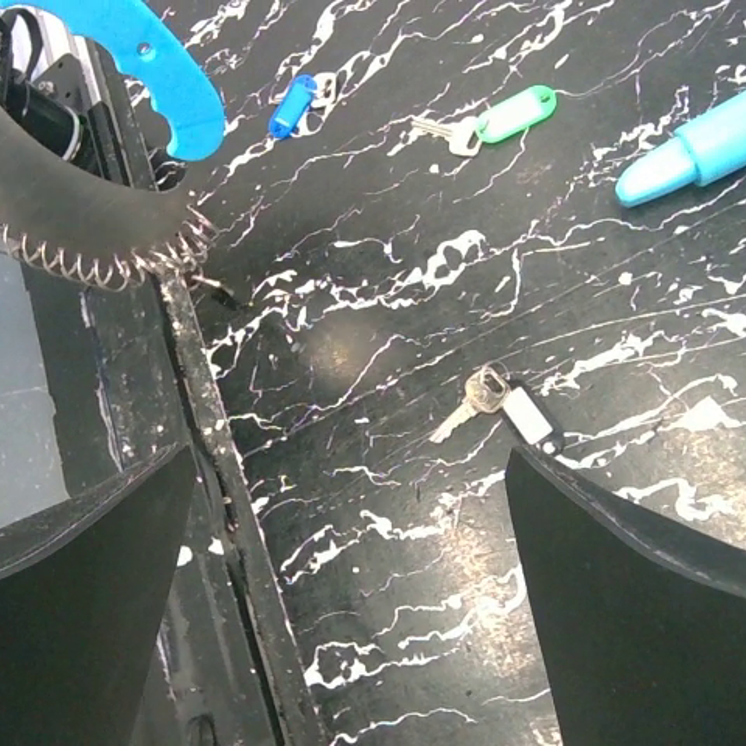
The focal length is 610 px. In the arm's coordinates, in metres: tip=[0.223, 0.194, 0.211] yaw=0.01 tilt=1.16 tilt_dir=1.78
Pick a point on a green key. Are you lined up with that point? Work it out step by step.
Green key: pixel (532, 104)
Spot straight below the gripper: (505, 502)
Error right in the image: about 0.031 m
Error up in the image: about 0.229 m
Image right, in the arm's axes = (cos(yaw), sin(yaw)) = (cos(0.01), sin(0.01)) = (1.000, 0.010)
Image up, in the arm's axes = (-sin(yaw), cos(yaw)) = (-0.010, 1.000)
Move = error right * image right + error up * image up = 0.031 * (1.000, 0.010) + 0.229 * (-0.010, 1.000) = (0.029, 0.229) m
Goal = tip + move = (0.223, 0.194) + (0.029, 0.229) = (0.252, 0.423) m
Length of the move = sqrt(0.029^2 + 0.229^2) = 0.231 m
Lined up (within 0.02 m)? 0.231 >= 0.02, so no
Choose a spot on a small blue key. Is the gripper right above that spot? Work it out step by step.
Small blue key: pixel (300, 94)
Spot straight below the gripper: (505, 502)
Error right in the image: about -0.126 m
Error up in the image: about 0.289 m
Image right, in the arm's axes = (cos(yaw), sin(yaw)) = (cos(0.01), sin(0.01)) = (1.000, 0.010)
Image up, in the arm's axes = (-sin(yaw), cos(yaw)) = (-0.010, 1.000)
Move = error right * image right + error up * image up = -0.126 * (1.000, 0.010) + 0.289 * (-0.010, 1.000) = (-0.129, 0.288) m
Goal = tip + move = (0.223, 0.194) + (-0.129, 0.288) = (0.094, 0.482) m
Length of the move = sqrt((-0.129)^2 + 0.288^2) = 0.316 m
Lined up (within 0.02 m)? 0.316 >= 0.02, so no
